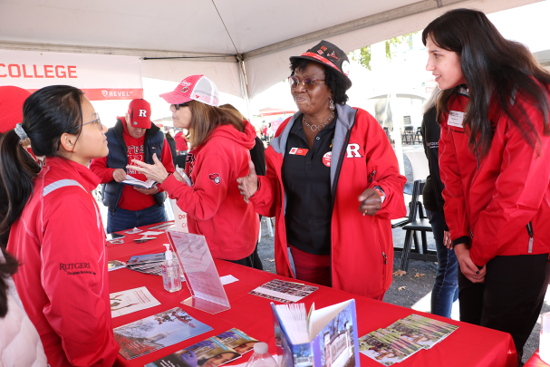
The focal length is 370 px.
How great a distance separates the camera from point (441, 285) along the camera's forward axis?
2.27 m

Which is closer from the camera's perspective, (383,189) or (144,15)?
(383,189)

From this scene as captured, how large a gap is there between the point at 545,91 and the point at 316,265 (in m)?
1.14

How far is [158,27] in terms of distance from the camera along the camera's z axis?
4371mm

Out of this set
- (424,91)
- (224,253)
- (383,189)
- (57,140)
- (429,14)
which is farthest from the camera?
(424,91)

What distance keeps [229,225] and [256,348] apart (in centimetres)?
146

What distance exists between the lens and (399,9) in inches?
156

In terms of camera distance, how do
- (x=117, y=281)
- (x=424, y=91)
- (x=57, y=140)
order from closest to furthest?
(x=57, y=140)
(x=117, y=281)
(x=424, y=91)

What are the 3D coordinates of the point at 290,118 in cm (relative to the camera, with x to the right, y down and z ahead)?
(8, -34, 192)

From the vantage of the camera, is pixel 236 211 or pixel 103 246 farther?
pixel 236 211

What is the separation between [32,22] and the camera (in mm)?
3707

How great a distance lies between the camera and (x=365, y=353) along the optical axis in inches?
41.2

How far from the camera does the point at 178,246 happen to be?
1.50 metres

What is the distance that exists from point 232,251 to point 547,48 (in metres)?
4.05

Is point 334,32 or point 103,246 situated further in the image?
point 334,32

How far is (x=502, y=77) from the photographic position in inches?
50.3

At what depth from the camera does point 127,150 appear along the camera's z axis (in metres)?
3.14

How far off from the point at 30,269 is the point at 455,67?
1.53m

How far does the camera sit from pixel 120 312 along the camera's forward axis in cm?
147

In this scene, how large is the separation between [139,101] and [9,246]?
6.88 ft

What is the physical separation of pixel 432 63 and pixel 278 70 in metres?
4.07

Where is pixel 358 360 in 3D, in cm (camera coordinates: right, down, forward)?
(19, 41, 84)

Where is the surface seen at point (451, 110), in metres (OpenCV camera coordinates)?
(0.73, -0.31, 1.52)
